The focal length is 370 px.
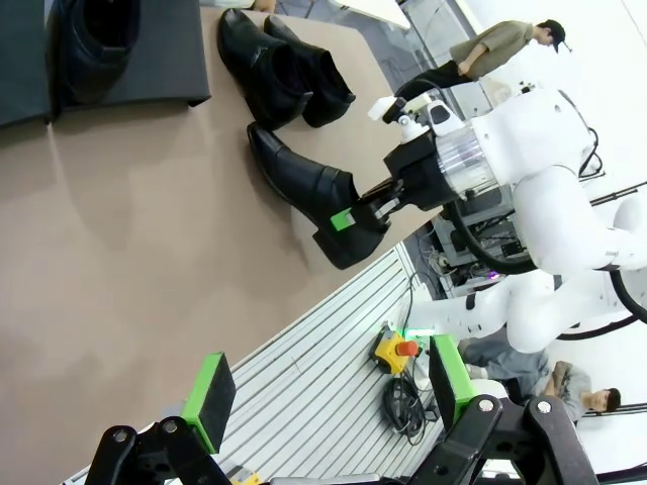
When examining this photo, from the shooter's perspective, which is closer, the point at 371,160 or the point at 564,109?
the point at 564,109

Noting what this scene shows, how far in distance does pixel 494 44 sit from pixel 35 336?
295.8 cm

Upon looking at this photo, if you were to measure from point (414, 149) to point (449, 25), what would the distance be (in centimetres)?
428.1

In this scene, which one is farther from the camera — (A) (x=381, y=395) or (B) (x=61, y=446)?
(A) (x=381, y=395)

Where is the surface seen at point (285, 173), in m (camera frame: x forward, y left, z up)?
(0.529, 0.058, 0.110)

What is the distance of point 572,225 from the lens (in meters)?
0.336

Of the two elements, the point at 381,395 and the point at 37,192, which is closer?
the point at 37,192

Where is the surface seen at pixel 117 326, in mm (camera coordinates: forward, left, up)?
(370, 239, -90)

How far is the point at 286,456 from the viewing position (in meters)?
0.625

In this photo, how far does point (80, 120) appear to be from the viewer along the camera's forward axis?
37.9 cm

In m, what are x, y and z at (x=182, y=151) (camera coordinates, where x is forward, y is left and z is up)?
(0.484, 0.204, 0.139)

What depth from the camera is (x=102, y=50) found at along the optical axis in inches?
10.23

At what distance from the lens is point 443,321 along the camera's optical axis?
2.920ft

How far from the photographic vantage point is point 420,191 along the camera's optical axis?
43.1cm

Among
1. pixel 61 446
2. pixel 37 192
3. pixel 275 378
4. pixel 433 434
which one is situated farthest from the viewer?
pixel 433 434

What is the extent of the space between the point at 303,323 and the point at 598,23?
390.0 centimetres

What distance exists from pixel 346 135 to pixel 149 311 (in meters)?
0.550

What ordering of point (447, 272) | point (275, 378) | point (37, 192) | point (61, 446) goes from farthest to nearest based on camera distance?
point (447, 272), point (275, 378), point (37, 192), point (61, 446)

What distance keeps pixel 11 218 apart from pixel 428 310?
2.999 feet

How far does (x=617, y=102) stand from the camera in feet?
8.111

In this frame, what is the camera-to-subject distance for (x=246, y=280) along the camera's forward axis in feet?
1.682

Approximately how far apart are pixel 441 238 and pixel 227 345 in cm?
240.3

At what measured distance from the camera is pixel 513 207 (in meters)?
2.279
